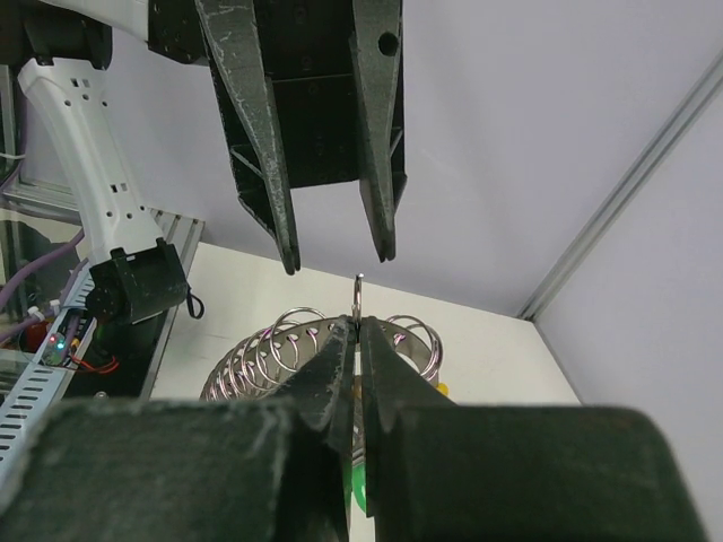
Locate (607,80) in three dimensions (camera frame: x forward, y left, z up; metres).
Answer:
(0.709, -0.398, 0.315)

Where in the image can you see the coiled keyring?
[282,350]

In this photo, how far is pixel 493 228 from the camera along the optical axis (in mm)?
865

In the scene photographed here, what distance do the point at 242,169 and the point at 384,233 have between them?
0.274 ft

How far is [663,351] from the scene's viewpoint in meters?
0.702

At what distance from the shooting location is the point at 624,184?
82.3 cm

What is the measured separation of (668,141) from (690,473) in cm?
54.2

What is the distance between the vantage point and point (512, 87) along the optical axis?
2.294ft

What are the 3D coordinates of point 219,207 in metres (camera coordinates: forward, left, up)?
(0.771, 0.252, 0.118)

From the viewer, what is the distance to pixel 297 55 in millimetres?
184

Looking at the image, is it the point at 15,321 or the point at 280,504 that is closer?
the point at 280,504

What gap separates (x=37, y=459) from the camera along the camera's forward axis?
0.032 metres

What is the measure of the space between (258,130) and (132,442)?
0.138 m

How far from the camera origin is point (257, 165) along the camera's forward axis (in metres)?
0.194

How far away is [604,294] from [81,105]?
0.865 metres

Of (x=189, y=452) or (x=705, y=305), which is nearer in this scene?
(x=189, y=452)

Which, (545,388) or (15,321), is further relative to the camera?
(545,388)

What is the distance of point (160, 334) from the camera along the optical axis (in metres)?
0.556
